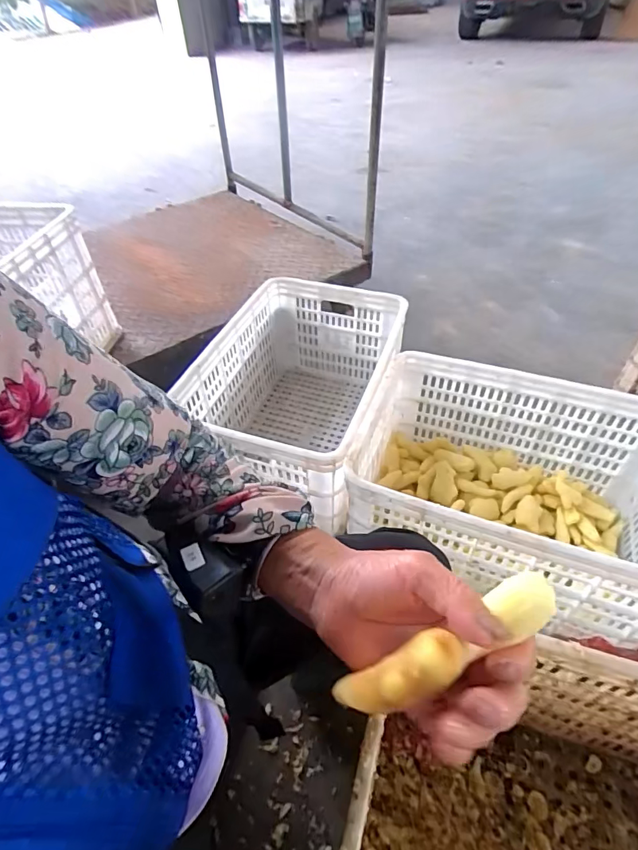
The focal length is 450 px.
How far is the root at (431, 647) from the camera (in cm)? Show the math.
Edges: (350, 708), (552, 586)
Physical size: about 12.2 cm
Size in the image = sqrt((552 - 350)^2 + (708 - 586)^2) = 236 px
Distance from the camera = focal length * physical size / size in the image = 450 * 12.2 / 236 = 23.3 cm
